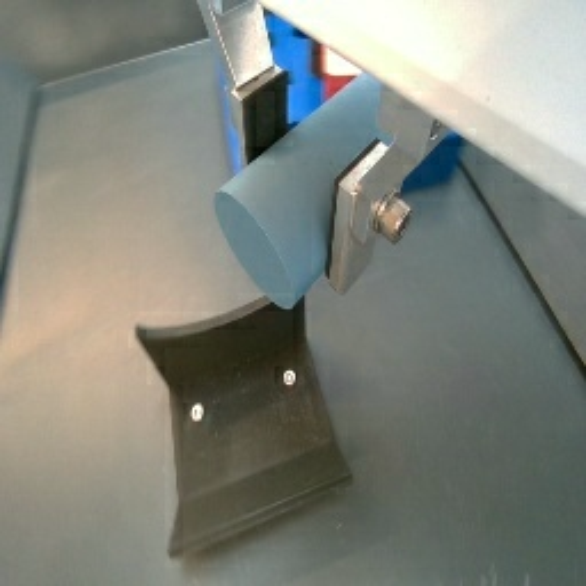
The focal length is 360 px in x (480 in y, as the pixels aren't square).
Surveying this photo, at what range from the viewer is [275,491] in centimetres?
23.6

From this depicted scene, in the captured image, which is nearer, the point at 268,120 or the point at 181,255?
the point at 268,120

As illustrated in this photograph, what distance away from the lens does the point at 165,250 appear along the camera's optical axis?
1.207ft

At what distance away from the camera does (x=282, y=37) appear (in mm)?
436

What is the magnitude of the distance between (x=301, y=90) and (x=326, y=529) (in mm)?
321

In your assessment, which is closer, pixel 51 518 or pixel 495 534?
pixel 495 534

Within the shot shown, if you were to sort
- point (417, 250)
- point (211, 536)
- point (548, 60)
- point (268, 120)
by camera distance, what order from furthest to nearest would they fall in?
1. point (417, 250)
2. point (211, 536)
3. point (268, 120)
4. point (548, 60)

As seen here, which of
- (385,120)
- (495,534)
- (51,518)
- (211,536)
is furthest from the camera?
(51,518)

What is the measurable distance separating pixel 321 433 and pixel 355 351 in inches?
2.53

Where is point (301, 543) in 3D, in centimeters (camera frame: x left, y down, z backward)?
(-1.0, 13.1, -24.7)

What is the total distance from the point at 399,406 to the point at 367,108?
0.642 feet

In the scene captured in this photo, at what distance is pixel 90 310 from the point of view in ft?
1.122

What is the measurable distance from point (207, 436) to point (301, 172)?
201mm

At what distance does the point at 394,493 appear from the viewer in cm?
25.7

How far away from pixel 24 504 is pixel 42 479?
0.016 meters

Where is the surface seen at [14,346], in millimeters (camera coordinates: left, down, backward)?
(253, 38, -330)

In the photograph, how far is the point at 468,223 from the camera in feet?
1.173

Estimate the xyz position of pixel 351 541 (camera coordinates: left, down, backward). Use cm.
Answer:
(-4.5, 12.9, -24.6)

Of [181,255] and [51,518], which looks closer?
[51,518]

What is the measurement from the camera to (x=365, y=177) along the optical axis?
10.4 centimetres

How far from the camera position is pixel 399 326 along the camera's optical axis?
1.029ft

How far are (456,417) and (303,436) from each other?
0.395 ft

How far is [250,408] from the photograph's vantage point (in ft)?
0.930
